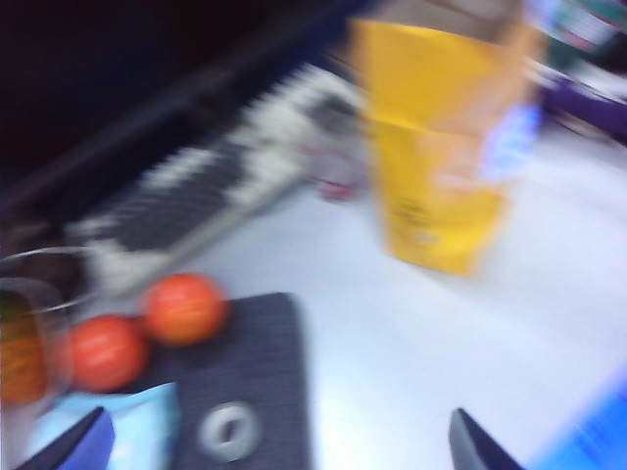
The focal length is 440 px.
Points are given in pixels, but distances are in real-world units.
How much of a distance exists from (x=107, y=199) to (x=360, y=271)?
37.0 centimetres

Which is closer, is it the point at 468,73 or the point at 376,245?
the point at 468,73

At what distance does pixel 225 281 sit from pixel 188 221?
3.78 inches

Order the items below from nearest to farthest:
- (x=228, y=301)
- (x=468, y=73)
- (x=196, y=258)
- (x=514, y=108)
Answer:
(x=468, y=73), (x=514, y=108), (x=228, y=301), (x=196, y=258)

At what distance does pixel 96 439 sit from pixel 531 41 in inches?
12.45

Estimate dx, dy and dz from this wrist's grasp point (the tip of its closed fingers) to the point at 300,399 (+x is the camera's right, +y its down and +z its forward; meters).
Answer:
(-0.011, 0.117, 0.329)

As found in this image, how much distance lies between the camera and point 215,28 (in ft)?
1.57

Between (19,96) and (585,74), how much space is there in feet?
2.02

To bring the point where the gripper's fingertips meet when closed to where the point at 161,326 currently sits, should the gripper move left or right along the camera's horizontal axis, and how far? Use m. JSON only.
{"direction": "left", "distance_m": 0.147}

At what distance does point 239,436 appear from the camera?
0.40 m

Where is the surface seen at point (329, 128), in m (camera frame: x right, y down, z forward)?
(0.011, -0.149, 0.616)

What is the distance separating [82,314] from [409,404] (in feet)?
1.33

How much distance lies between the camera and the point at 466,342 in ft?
1.44

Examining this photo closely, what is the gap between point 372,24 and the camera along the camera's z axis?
11.33 inches

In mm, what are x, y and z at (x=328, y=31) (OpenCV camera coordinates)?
(11, -334, 729)

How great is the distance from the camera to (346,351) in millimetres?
461

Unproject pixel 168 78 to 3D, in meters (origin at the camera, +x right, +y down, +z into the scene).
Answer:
(-0.165, -0.169, 0.480)

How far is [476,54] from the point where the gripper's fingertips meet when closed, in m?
0.26

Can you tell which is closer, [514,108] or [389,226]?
[514,108]

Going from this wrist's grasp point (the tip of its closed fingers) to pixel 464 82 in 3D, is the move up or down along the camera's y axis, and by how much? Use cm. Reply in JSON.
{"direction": "up", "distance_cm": 13.9}

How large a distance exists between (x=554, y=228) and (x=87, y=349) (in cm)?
49.9

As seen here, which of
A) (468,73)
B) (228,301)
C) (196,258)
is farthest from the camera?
(196,258)

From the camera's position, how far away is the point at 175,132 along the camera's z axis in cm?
68.5

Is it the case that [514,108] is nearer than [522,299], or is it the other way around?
[514,108]

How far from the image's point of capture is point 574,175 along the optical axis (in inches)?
20.59

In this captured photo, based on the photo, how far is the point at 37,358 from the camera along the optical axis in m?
0.48

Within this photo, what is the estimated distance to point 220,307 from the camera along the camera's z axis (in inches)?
18.42
